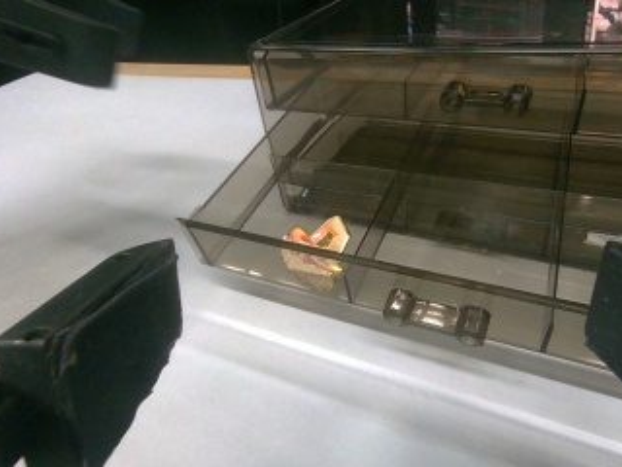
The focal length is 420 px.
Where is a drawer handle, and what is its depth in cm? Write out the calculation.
Pixel: (461, 322)
Endpoints: (387, 302), (486, 329)
Apparent size = sqrt((486 - 387)**2 + (329 - 302)**2) = 103 px
Real size ~ 3.4 cm
Depth = focal length * real size / apparent size = 420 * 3.4 / 103 = 13.9 cm
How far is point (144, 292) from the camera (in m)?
0.076
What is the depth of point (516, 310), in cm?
13.4
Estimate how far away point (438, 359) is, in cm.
18.1
